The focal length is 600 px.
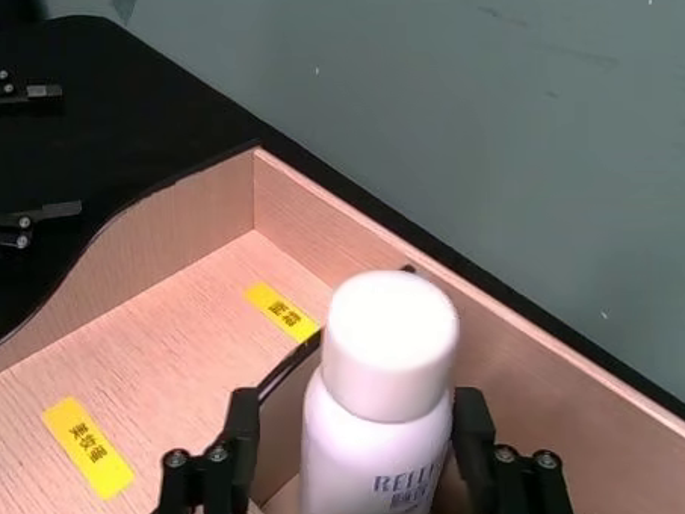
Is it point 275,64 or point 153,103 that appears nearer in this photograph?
point 275,64

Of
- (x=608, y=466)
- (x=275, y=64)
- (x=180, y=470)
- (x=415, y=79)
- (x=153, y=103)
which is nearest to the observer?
(x=180, y=470)

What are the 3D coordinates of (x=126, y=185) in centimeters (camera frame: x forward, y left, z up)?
(49.1, 18.1, 6.0)

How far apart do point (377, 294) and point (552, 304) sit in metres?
0.311

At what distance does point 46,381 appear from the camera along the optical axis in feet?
0.843

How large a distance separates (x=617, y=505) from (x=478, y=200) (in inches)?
9.65

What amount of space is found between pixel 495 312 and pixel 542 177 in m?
0.184

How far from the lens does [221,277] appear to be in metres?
0.309

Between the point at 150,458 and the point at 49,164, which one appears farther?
the point at 49,164

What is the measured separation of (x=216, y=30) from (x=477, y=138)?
1.021ft

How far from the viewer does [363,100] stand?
1.565ft

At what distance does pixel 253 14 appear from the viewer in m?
0.526

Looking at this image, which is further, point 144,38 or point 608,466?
point 144,38

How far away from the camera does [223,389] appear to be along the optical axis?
0.262 m

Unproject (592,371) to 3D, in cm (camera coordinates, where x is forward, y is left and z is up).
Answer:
(21.9, -9.0, -4.1)

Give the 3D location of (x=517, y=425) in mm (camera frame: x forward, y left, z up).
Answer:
(258, -74, -71)

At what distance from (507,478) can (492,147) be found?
30.5 centimetres

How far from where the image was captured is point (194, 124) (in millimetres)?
567

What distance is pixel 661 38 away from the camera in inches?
11.76

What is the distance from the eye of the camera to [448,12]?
1.250 ft

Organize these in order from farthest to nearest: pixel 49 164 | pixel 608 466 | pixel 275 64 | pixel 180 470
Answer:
pixel 275 64 → pixel 49 164 → pixel 608 466 → pixel 180 470

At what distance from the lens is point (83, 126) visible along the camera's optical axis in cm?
55.0

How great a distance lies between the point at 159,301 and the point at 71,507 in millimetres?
102
